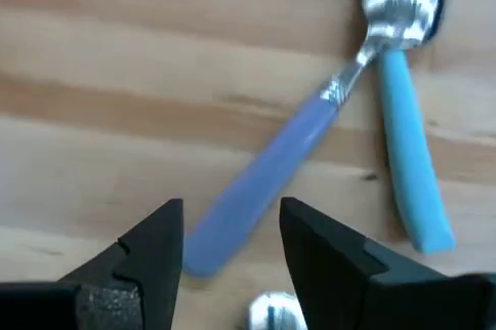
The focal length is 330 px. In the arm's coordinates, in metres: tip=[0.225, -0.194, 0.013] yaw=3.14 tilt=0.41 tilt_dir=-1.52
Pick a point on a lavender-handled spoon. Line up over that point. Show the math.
Lavender-handled spoon: pixel (279, 165)
Going straight down, the gripper lands at: (229, 203)
Error right in the image ≈ 0.020 m
Error up in the image ≈ 0.016 m
Image right, in the arm's axes = (cos(yaw), sin(yaw)) = (cos(3.14), sin(3.14)) = (-1.000, 0.002)
Image up, in the arm's axes = (-sin(yaw), cos(yaw)) = (-0.002, -1.000)
Move = error right * image right + error up * image up = 0.020 * (-1.000, 0.002) + 0.016 * (-0.002, -1.000) = (-0.020, -0.016) m
Target = tip + move = (0.225, -0.194) + (-0.020, -0.016) = (0.205, -0.210) m
Length of the move = sqrt((-0.020)^2 + (-0.016)^2) = 0.026 m
Already lined up (within 0.02 m)? 0.026 >= 0.02, so no
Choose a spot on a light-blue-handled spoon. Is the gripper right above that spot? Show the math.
Light-blue-handled spoon: pixel (406, 165)
Going straight down, the gripper lands at: (229, 203)
Error right in the image ≈ 0.072 m
Error up in the image ≈ 0.015 m
Image right, in the arm's axes = (cos(yaw), sin(yaw)) = (cos(3.14), sin(3.14)) = (-1.000, 0.002)
Image up, in the arm's axes = (-sin(yaw), cos(yaw)) = (-0.002, -1.000)
Move = error right * image right + error up * image up = 0.072 * (-1.000, 0.002) + 0.015 * (-0.002, -1.000) = (-0.072, -0.015) m
Target = tip + move = (0.225, -0.194) + (-0.072, -0.015) = (0.153, -0.209) m
Length of the move = sqrt((-0.072)^2 + (-0.015)^2) = 0.074 m
Lined up (within 0.02 m)? 0.074 >= 0.02, so no
